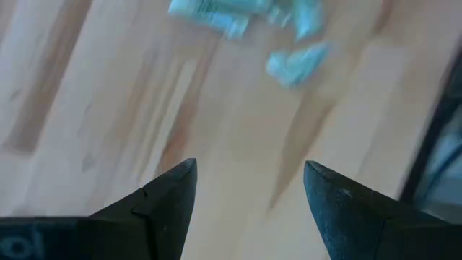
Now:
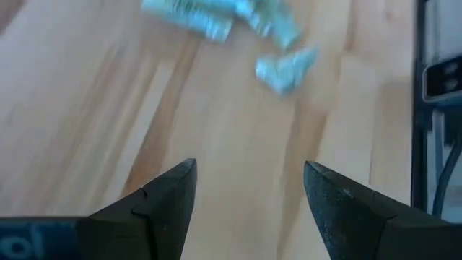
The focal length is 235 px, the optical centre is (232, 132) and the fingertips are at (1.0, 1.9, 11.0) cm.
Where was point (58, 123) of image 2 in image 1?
[116, 115]
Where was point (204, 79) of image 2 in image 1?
[221, 75]
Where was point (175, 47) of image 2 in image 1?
[198, 45]
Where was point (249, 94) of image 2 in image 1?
[259, 87]
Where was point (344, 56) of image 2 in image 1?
[369, 43]
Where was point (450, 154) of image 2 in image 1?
[460, 147]
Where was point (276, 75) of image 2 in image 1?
[286, 70]
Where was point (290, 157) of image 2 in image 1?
[289, 143]
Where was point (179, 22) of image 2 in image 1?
[201, 21]
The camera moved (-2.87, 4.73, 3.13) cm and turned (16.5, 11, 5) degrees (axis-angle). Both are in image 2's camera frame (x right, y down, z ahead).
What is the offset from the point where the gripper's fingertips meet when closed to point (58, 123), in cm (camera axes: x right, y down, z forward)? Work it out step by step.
In image 1: (116, 115)
Lens distortion: small
Without the rotation = (116, 115) rotated by (-16.5, -11, -5) degrees = (50, 200)
Shift in y = 200 − 123 = 77 px
Pixels from centre = 200 − 132 = 68 px
Depth = (focal length × move down − pixels from centre × move ahead) ÷ shift = (235 × 4.73 − 68 × 3.13) ÷ 77 = (1111.55 − 212.84) ÷ 77 = 898.71 ÷ 77 = 11.7 cm
Right of the camera = (x − centre x) × depth ÷ focal length = (58 − 232) × 11.7 ÷ 235 = -8.7 cm
Down from the camera = (y − centre y) × depth ÷ focal length = (123 − 132) × 11.7 ÷ 235 = -0.4 cm
Offset = (right, down, depth) − fingertips = (-8.7, -0.4, 11.7) − (1.0, 1.9, 11.0) = (-9.7, -2.3, 0.7) cm
Between the fingers? no
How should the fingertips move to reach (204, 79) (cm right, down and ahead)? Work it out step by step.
In image 1: (221, 75)
Lens distortion: small
Without the rotation = (221, 75) rotated by (-16.5, -11, -5) degrees = (173, 146)
Shift in y = 146 − 79 = 67 px
Pixels from centre = 146 − 132 = 14 px
Depth = (focal length × move down − pixels from centre × move ahead) ÷ shift = (235 × 4.73 − 14 × 3.13) ÷ 67 = (1111.55 − 43.82) ÷ 67 = 1067.73 ÷ 67 = 15.9 cm
Right of the camera = (x − centre x) × depth ÷ focal length = (204 − 232) × 15.9 ÷ 235 = -1.9 cm
Down from the camera = (y − centre y) × depth ÷ focal length = (79 − 132) × 15.9 ÷ 235 = -3.6 cm
Offset = (right, down, depth) − fingertips = (-1.9, -3.6, 15.9) − (1.0, 1.9, 11.0) = (-2.9, -5.5, 4.9) cm
Between the fingers? no
